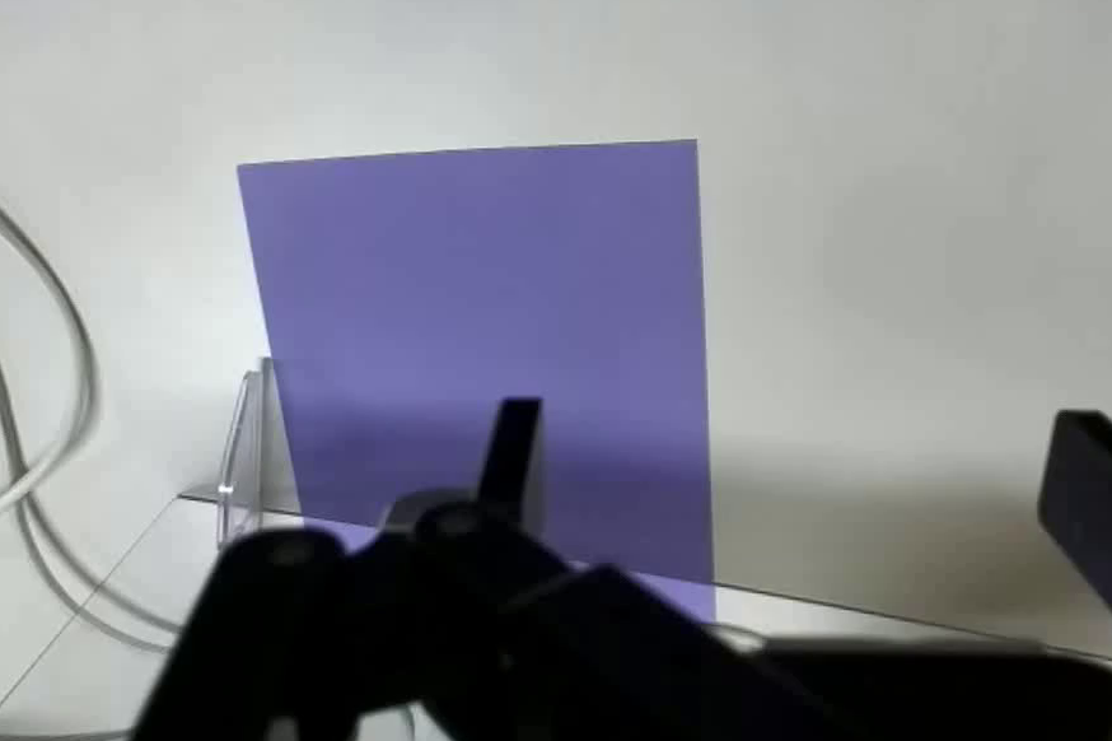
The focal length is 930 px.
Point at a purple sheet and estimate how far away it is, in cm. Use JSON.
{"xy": [493, 290], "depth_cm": 55.0}
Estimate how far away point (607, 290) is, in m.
0.551
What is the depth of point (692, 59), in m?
0.509
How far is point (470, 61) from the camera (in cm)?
50.8
